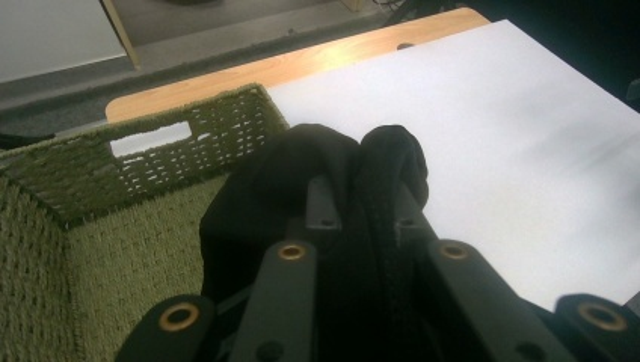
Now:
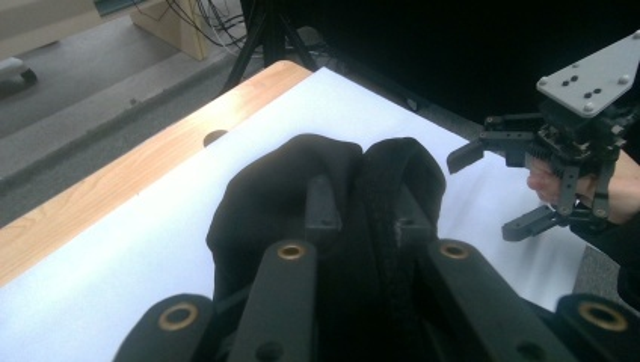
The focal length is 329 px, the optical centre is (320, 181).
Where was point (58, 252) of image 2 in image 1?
[299, 80]
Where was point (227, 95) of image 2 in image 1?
[417, 21]
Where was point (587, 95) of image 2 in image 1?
out of view
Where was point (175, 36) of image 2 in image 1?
out of view
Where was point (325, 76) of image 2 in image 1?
[505, 26]
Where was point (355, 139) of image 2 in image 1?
[522, 77]
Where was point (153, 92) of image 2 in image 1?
[308, 28]
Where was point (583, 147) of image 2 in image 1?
out of view
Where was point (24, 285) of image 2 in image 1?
[281, 91]
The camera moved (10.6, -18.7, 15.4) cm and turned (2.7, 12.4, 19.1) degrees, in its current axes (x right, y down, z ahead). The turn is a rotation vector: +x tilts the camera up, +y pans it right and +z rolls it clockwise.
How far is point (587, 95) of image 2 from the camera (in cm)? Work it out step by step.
Match in image 1: out of view, so can't triangulate
Depth ≈ 24.6 cm
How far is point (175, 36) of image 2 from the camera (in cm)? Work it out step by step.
Match in image 1: out of view, so can't triangulate
Depth ≈ 167.7 cm
